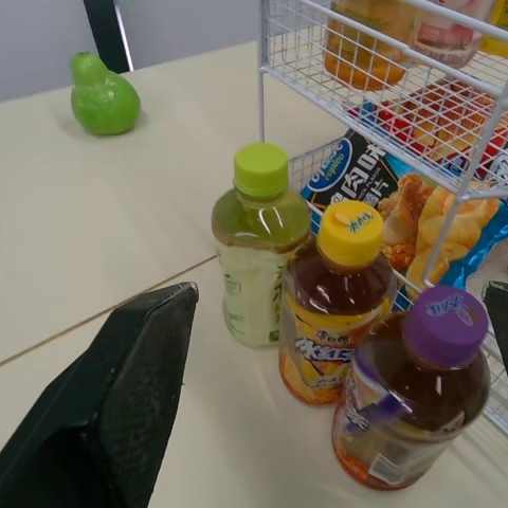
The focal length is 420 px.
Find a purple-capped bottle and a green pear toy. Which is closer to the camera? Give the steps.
Purple-capped bottle: pixel (415, 393), depth ≈ 17.4 cm
Green pear toy: pixel (105, 94), depth ≈ 46.8 cm
Compare the depths: 17.4 < 46.8
Closer to the camera: purple-capped bottle
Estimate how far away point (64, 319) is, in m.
0.327
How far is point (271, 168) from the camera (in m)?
0.220
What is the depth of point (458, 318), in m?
0.160
